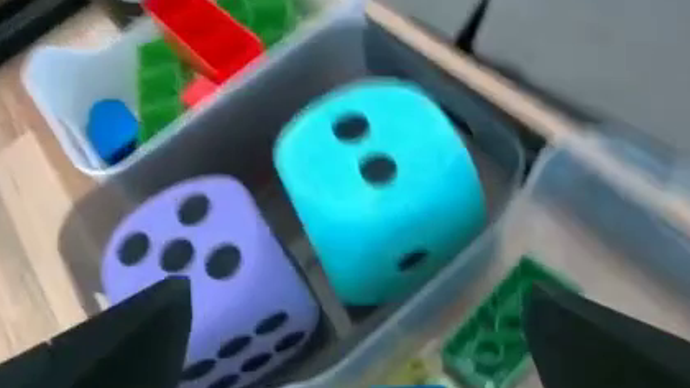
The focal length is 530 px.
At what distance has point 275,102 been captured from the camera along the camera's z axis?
29.0 centimetres

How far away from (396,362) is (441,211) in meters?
0.074

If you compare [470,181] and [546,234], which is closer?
[470,181]

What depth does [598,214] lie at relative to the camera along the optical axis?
274 millimetres

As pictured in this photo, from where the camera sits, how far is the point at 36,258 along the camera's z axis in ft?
1.169

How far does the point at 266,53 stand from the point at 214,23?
4.3cm

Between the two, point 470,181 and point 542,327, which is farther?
point 470,181

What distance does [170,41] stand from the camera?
334 mm

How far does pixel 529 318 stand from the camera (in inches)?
4.18

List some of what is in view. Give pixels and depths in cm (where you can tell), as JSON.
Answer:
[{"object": "cyan die", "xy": [383, 193], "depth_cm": 22.4}, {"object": "purple die", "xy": [201, 281]}]

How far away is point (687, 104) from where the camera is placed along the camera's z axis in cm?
33.4

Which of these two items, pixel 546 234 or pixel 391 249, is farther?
pixel 546 234

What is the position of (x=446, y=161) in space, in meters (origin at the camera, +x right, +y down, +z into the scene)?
(0.041, -0.013, 0.225)

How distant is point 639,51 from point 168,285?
36.0cm

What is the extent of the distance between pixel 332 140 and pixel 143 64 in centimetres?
17.8

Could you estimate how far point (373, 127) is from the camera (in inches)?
9.51

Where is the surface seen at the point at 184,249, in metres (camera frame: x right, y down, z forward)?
(-0.072, 0.025, 0.233)

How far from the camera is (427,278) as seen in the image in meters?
0.247
